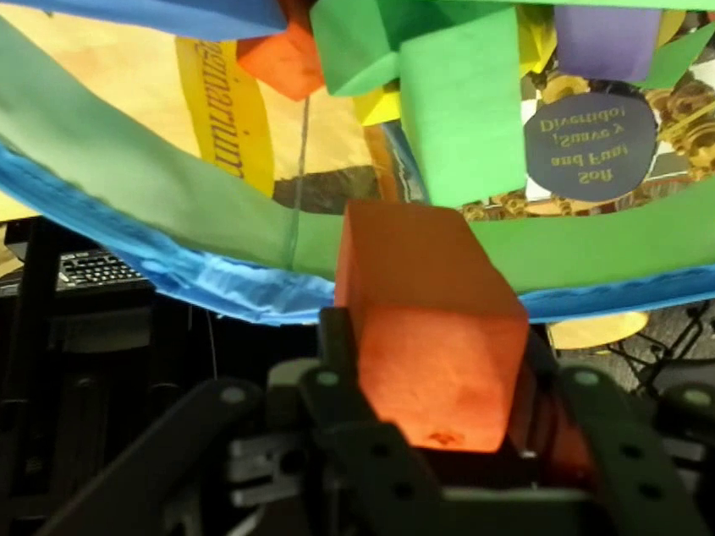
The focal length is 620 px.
depth gap the orange-red block seen at (430, 258) vs pixel (195, 493): 8.0 centimetres
nearer to lens (pixel (314, 347) / pixel (357, 271)): pixel (357, 271)
pixel (272, 207) depth estimate: 25.5 centimetres
closest between pixel (444, 395) and pixel (30, 45): pixel (444, 395)
lens-to-pixel (450, 443) distance: 15.4 centimetres
Euclidean the orange-red block seen at (430, 258)–pixel (30, 45): 13.6 centimetres
3D distance between pixel (195, 493) and pixel (272, 207): 17.4 centimetres
